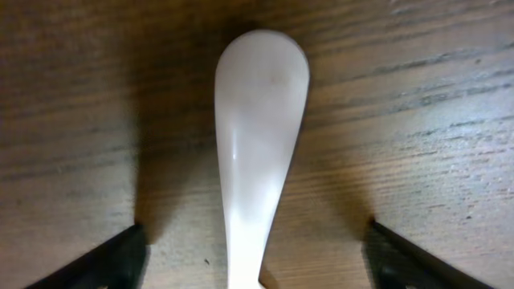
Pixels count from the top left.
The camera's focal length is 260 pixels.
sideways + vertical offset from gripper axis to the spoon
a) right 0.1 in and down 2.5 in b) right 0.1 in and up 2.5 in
b

